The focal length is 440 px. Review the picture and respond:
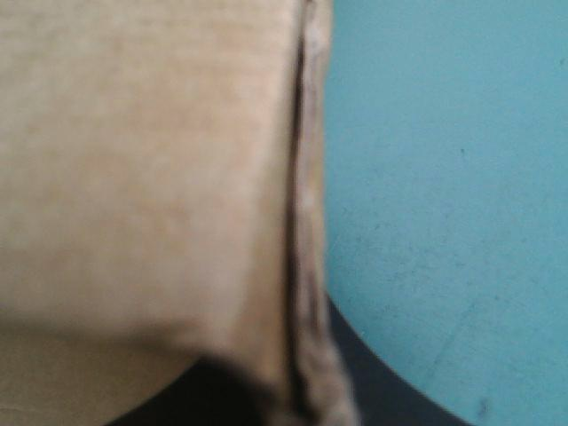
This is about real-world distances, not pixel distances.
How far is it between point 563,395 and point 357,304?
116 millimetres

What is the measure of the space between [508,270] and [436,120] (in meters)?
0.10

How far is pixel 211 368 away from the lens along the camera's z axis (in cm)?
7.5

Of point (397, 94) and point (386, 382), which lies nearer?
point (386, 382)

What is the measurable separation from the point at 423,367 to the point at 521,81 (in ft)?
0.61

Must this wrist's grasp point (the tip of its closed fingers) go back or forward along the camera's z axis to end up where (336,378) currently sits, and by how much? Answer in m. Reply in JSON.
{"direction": "back", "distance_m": 0.048}

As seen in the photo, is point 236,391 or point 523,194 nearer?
point 236,391

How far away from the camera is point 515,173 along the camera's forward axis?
26.5 centimetres

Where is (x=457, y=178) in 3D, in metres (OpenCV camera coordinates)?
(0.106, -0.008, 0.268)

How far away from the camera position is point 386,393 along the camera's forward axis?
6.8 centimetres

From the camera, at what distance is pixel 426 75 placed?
28.8 cm

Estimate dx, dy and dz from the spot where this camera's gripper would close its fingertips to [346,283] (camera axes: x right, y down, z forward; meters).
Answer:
(0.036, 0.022, 0.137)

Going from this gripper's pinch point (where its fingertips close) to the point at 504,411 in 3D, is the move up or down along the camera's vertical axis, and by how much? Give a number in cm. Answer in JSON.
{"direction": "down", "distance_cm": 8.4}

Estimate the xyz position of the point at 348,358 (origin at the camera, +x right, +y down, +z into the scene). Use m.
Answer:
(0.012, 0.030, 0.080)

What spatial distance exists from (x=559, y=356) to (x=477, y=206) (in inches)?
3.55

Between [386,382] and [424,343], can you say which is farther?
[424,343]

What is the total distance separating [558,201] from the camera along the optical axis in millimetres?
259

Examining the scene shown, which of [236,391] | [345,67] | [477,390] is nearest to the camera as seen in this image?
[236,391]

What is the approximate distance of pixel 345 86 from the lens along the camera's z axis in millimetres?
292

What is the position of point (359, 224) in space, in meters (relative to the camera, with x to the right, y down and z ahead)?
(0.047, 0.019, 0.267)

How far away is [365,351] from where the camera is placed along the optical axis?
0.08 metres

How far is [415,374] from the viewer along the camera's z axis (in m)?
0.24

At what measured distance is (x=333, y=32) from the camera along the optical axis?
0.995 ft

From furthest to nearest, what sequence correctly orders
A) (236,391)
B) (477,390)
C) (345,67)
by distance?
(345,67), (477,390), (236,391)

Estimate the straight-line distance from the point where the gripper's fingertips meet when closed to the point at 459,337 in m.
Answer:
0.16

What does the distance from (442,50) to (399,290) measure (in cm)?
16.0

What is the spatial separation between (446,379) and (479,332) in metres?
0.03
